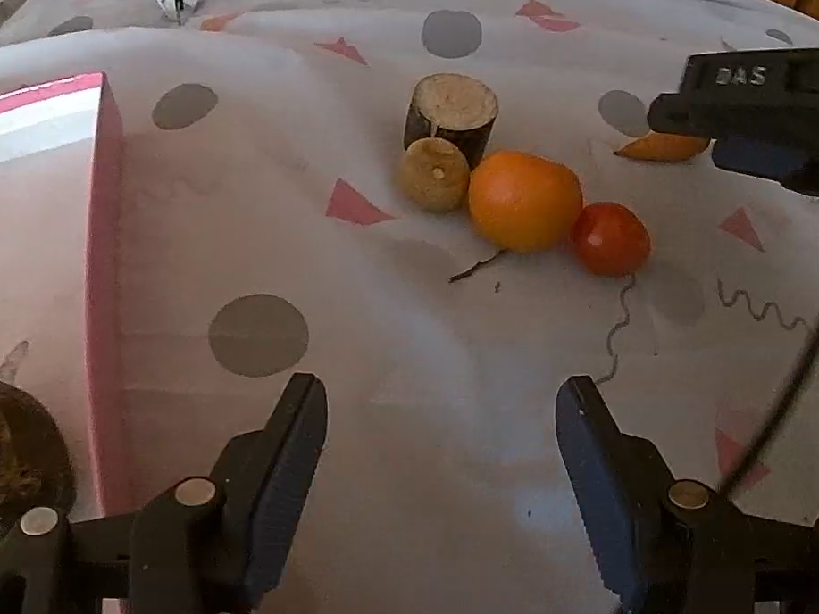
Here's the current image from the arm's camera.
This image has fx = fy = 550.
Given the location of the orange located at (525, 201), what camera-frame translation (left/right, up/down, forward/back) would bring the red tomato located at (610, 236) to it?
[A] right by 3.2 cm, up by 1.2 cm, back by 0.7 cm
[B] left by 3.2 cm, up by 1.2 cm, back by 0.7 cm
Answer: B
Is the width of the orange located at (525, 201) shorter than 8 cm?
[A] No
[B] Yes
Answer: B
